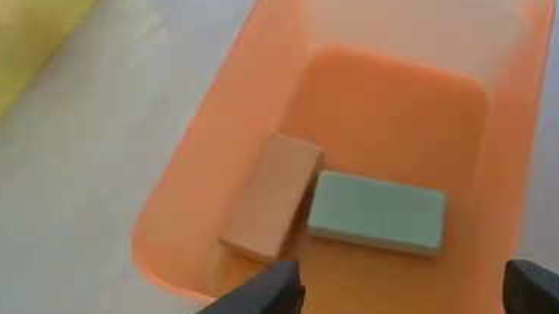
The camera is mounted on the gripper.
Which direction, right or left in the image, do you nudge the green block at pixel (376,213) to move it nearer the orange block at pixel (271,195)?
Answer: left
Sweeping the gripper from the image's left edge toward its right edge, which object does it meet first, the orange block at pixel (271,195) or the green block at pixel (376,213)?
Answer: the orange block
